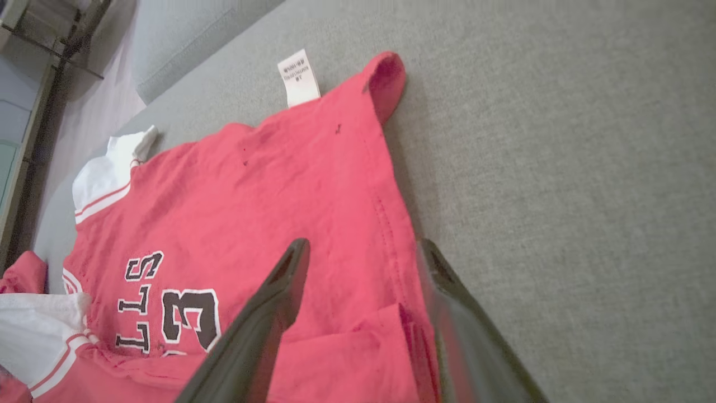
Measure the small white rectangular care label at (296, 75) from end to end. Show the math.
Actual size: about 3.2 cm
Edge pixels: (290, 56), (305, 102)
Size in pixels = sqrt((305 - 290)^2 + (102 - 56)^2) = 48 px
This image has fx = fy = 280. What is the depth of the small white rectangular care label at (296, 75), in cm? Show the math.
Distance from the camera = focal length * actual size / size in pixels = 280 * 3.2 / 48 = 18.7 cm
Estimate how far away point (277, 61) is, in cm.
24.0
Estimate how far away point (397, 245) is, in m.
0.139
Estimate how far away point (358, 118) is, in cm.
15.0
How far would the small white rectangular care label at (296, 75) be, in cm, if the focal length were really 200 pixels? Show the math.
Distance from the camera = focal length * actual size / size in pixels = 200 * 3.2 / 48 = 13.3 cm
